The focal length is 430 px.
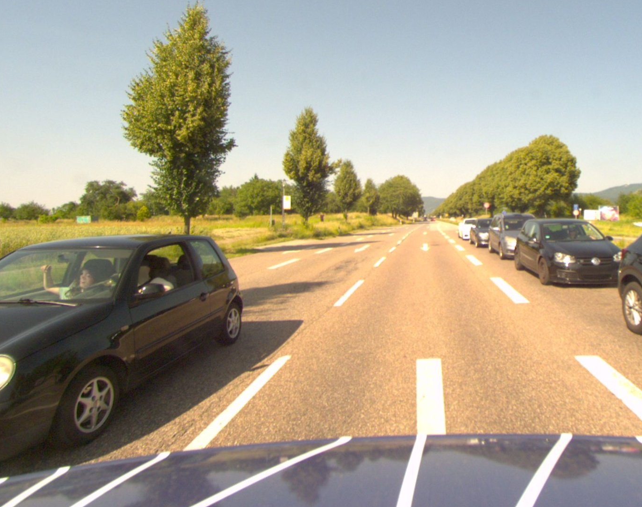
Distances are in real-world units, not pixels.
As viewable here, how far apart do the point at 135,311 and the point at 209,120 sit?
17.1 metres

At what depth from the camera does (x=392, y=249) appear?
70.0ft

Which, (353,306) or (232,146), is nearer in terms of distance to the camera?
(353,306)

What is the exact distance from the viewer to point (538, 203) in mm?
68300

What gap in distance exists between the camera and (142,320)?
410cm

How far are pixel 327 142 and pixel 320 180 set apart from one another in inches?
156

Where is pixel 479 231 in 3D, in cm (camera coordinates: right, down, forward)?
(766, -101, 1945)

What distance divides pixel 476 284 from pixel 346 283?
3.32 meters

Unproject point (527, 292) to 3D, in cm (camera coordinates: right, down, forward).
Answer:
(441, 87, 846)

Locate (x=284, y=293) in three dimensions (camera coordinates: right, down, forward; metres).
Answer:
(-0.70, 0.88, 10.35)

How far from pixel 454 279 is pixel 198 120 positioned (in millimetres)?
13035

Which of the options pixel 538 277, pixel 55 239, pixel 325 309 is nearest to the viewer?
pixel 325 309

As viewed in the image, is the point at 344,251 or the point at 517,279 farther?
the point at 344,251

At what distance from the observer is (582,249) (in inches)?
321

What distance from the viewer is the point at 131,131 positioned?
20068 millimetres

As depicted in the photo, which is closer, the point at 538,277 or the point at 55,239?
the point at 538,277

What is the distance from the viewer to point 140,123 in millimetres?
18914

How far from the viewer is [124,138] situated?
2041cm

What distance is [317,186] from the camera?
1535 inches

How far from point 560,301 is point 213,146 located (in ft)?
55.1

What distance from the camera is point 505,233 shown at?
45.6ft

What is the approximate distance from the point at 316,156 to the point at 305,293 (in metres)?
28.7

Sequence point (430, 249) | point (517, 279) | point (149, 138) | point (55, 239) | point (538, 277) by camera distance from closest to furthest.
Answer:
point (538, 277), point (517, 279), point (149, 138), point (430, 249), point (55, 239)
